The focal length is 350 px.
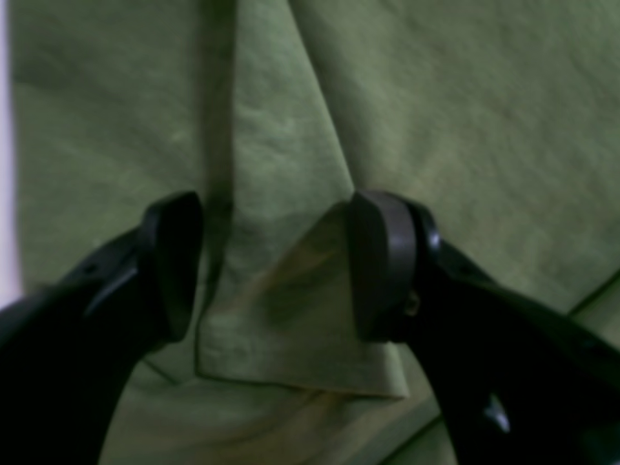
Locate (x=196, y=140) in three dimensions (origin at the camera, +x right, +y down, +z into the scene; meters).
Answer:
(-0.039, -0.031, 0.117)

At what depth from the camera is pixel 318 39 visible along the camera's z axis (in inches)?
4.42

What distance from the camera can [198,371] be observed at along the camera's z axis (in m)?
0.11

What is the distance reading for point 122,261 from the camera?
0.08 metres

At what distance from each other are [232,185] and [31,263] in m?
0.08

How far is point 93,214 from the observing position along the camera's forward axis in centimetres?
11.7

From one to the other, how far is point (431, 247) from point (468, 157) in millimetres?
60

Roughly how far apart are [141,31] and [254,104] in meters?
0.04

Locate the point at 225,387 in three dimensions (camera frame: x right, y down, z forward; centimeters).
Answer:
(-2.8, 5.1, 11.2)

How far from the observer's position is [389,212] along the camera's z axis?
85 mm

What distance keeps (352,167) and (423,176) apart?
1.07 inches

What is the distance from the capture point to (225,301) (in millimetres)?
109

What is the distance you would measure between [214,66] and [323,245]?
68 mm

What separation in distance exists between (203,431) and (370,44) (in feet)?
0.45

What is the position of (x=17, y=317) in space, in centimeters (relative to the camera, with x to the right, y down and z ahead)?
(-5.1, 1.5, 5.7)

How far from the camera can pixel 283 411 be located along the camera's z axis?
0.376 feet

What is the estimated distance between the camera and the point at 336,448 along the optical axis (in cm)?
12.6

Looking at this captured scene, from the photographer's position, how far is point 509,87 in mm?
124
